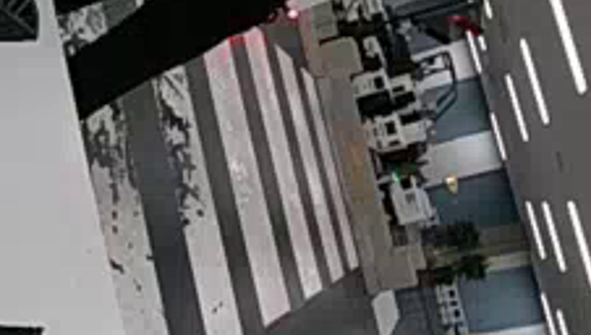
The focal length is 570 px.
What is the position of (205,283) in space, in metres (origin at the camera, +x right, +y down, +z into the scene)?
(-0.429, 0.548, 2.633)

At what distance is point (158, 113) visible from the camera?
2637 mm

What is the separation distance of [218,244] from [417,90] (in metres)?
8.240

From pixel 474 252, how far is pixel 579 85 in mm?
8622

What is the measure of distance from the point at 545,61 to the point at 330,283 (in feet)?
14.750

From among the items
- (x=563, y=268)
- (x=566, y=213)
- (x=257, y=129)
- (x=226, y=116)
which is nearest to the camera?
(x=226, y=116)

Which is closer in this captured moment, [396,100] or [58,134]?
[58,134]

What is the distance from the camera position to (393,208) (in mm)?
9079

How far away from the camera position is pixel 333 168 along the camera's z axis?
6410 millimetres

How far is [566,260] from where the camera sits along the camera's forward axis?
9586mm

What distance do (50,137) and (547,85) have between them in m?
8.020

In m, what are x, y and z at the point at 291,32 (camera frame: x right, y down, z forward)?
(-0.060, -1.457, 6.213)

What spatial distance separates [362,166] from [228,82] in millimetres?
3888

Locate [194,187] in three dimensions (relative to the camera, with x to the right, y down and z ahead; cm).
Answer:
(-50.8, 9.9, 280.6)

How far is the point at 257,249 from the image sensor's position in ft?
11.256

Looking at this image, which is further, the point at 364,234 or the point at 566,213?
the point at 566,213

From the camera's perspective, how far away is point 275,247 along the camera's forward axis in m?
3.777

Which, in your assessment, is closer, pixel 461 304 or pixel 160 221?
pixel 160 221

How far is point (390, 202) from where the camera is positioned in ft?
29.803

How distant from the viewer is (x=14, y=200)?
56.2cm

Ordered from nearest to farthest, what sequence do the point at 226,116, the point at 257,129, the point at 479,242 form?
1. the point at 226,116
2. the point at 257,129
3. the point at 479,242

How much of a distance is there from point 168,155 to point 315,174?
9.657 feet

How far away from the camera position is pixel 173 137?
271.5 cm
